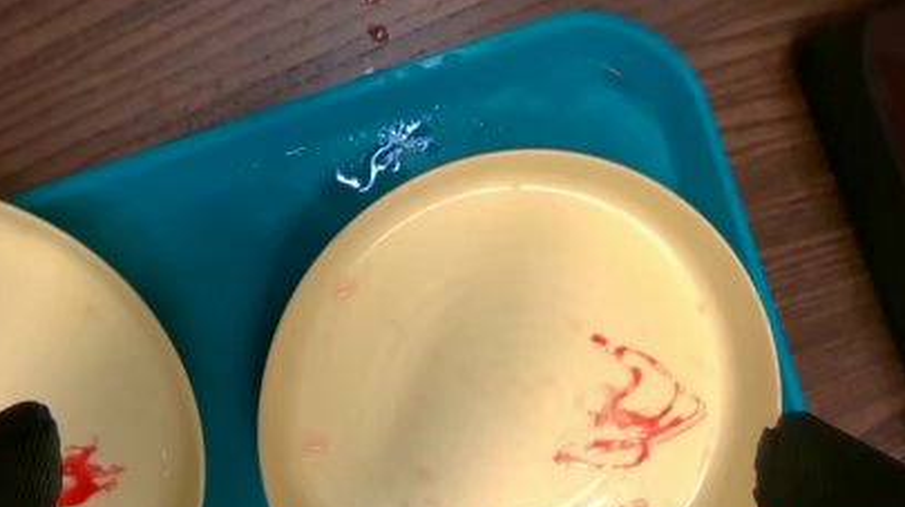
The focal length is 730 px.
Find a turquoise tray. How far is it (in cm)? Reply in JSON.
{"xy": [213, 215], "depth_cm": 25.7}
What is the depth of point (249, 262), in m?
0.259
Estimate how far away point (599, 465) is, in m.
0.274
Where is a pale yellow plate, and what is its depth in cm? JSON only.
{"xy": [521, 398], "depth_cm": 26.9}
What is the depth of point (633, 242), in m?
0.272
